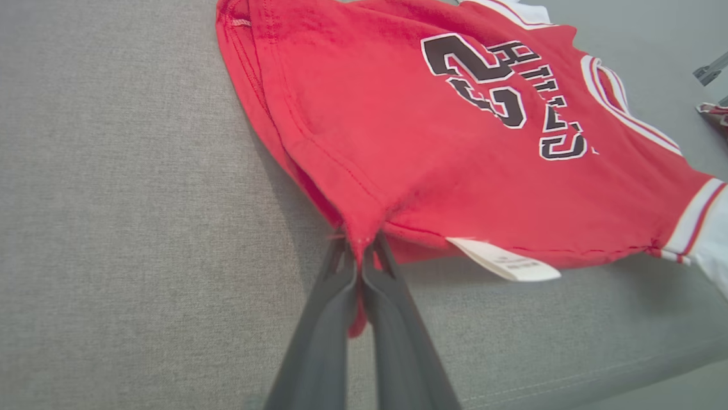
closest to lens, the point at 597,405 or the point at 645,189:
the point at 597,405
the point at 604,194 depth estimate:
25.4 cm
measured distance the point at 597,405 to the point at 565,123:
23.1 cm
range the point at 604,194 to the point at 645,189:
5.0 cm
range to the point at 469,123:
24.0 cm
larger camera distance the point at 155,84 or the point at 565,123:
the point at 565,123
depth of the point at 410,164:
18.8 cm
